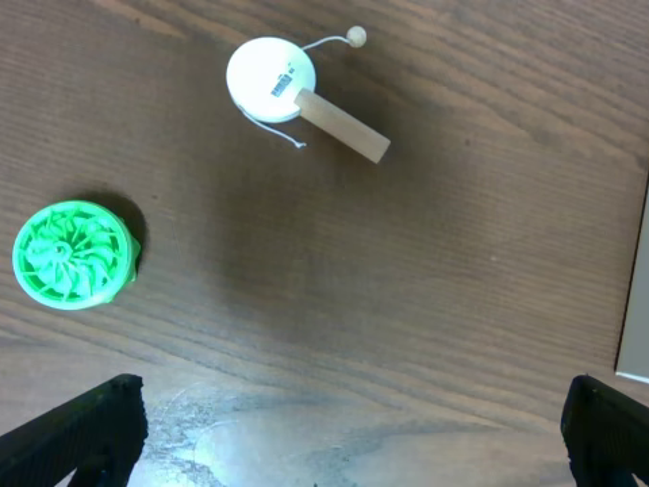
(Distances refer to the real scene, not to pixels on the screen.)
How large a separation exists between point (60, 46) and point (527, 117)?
280 mm

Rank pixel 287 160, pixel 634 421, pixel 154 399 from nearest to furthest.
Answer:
pixel 634 421 < pixel 154 399 < pixel 287 160

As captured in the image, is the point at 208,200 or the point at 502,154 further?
the point at 502,154

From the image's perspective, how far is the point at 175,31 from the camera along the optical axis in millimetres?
254

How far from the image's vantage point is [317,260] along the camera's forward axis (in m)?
0.250

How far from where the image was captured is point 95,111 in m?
0.244

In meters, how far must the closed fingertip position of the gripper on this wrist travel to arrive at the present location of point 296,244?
0.159

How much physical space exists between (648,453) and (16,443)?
0.314 ft

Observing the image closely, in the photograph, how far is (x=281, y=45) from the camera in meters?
0.250

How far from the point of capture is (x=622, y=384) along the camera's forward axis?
266mm

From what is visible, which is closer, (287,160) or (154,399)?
(154,399)

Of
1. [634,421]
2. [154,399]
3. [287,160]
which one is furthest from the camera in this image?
[287,160]

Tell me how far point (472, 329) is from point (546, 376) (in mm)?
57

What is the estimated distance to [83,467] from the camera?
0.087m

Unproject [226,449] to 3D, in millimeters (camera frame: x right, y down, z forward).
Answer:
(-51, 108, 232)

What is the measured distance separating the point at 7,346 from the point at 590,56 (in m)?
0.391

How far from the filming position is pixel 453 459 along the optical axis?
247mm

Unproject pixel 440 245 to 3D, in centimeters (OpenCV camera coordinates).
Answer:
(7.0, 0.1, 26.0)

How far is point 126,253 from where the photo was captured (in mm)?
216

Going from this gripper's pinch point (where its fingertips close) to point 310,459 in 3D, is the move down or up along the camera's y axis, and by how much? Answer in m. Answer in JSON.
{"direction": "down", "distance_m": 0.082}

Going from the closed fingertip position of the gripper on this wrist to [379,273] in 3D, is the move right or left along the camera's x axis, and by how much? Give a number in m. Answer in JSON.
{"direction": "right", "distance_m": 0.028}

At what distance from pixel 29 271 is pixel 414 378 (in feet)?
0.667

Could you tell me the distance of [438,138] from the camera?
26.8 centimetres

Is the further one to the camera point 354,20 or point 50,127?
point 354,20

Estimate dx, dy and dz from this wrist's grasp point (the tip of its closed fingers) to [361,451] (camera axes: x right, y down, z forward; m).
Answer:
(0.017, 0.081, 0.146)

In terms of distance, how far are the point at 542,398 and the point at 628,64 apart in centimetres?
23.7

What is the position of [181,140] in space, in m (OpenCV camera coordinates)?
(-0.079, -0.057, 0.248)
